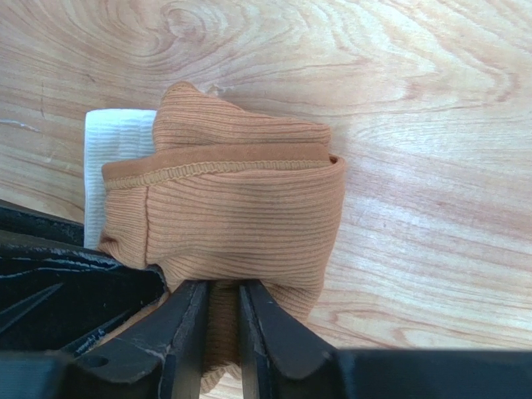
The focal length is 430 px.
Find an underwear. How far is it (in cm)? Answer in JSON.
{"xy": [230, 212], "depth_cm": 11.9}
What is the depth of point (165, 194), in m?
0.121
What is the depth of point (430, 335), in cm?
15.7
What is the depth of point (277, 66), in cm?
14.8
